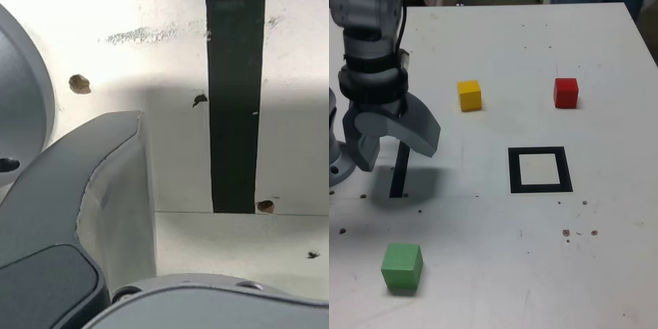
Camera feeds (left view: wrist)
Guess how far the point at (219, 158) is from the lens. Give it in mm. ~181 millimeters
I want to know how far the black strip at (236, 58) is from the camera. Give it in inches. ~5.9 inches
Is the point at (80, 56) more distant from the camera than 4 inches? yep
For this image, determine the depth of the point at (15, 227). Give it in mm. ~79 millimeters
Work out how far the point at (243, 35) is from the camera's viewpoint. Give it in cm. ~14.5 centimeters
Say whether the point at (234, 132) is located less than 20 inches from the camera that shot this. yep
